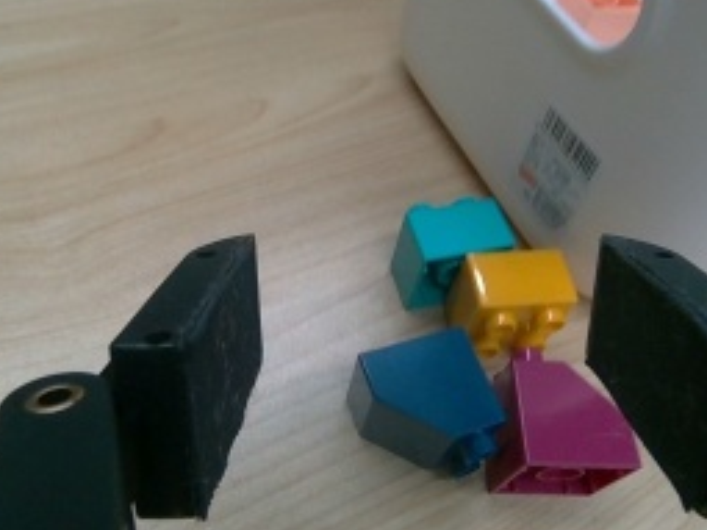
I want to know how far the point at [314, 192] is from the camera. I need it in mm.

230 millimeters

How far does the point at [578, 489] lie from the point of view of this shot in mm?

177 millimeters

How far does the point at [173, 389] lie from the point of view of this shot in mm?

71 millimeters

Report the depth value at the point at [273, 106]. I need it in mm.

252 millimeters

